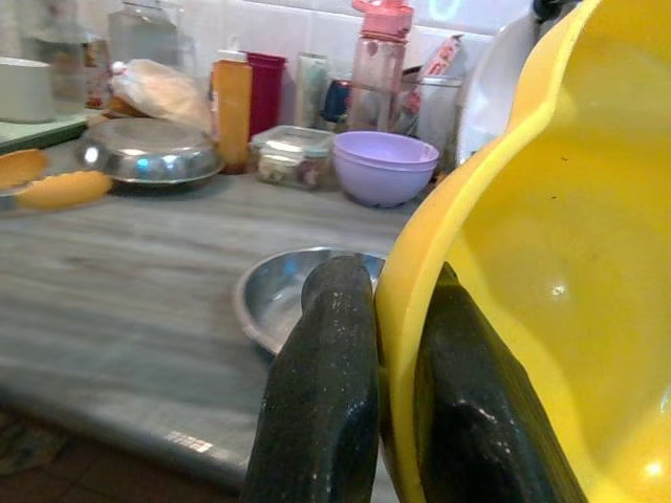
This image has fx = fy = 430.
**Question:** farther from camera: pixel (175, 121) or pixel (447, 25)? Reply in plain English.
**Answer:** I think pixel (447, 25).

**Question:** I wonder if pixel (360, 69) is further away from the camera than pixel (520, 96). Reply YES or NO.
**Answer:** YES

**Question:** What's the z-distance of pixel (340, 197) from the camera? Give it in cm. Reply in plain English.
**Answer:** 59 cm.

